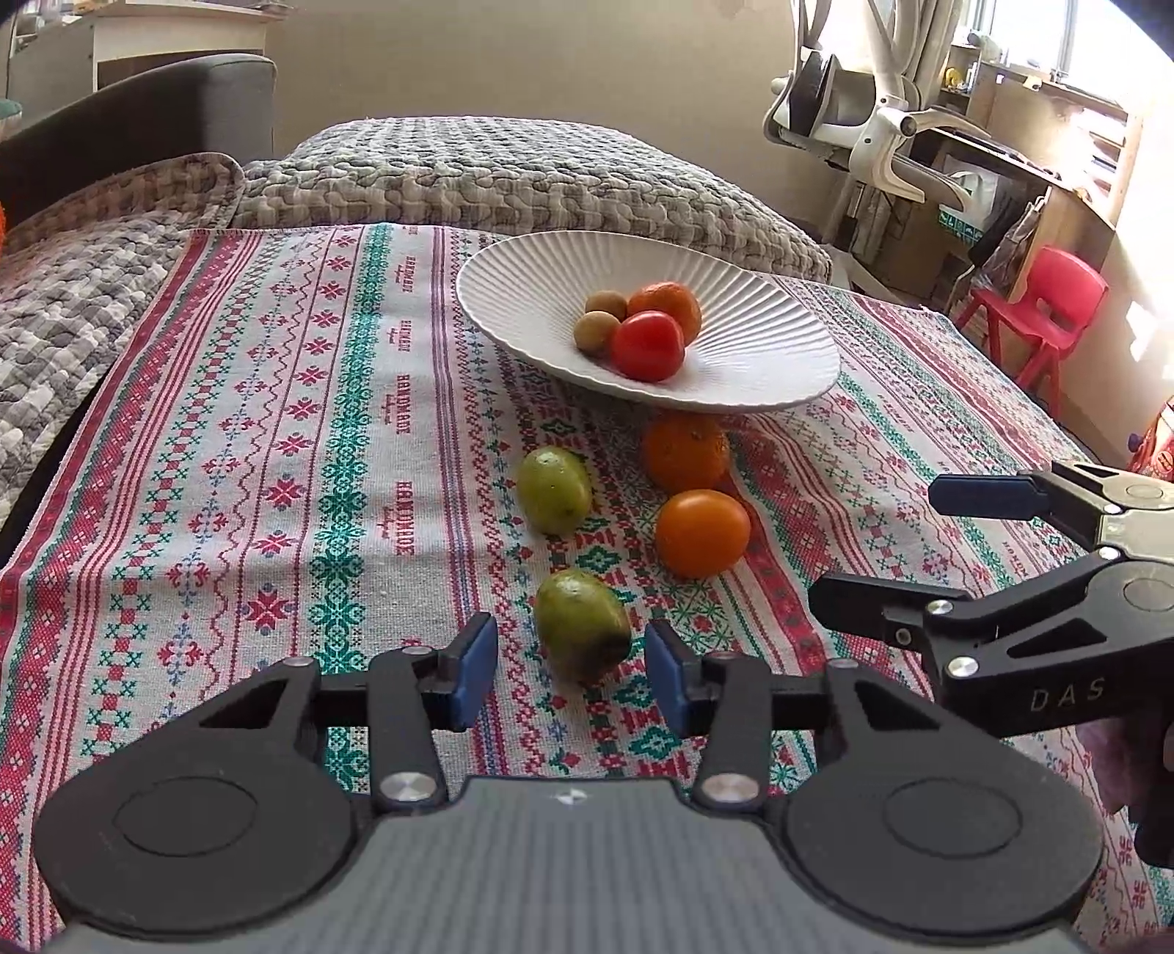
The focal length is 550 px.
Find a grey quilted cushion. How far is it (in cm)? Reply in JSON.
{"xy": [511, 177], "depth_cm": 40.8}
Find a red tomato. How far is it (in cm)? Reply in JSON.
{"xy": [650, 343], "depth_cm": 26.1}
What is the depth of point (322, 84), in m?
1.270
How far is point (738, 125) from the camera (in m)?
1.647
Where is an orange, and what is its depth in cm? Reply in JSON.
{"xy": [687, 448], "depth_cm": 21.8}
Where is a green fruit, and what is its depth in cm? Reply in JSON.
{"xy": [580, 621], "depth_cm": 15.5}
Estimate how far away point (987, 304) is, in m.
1.082
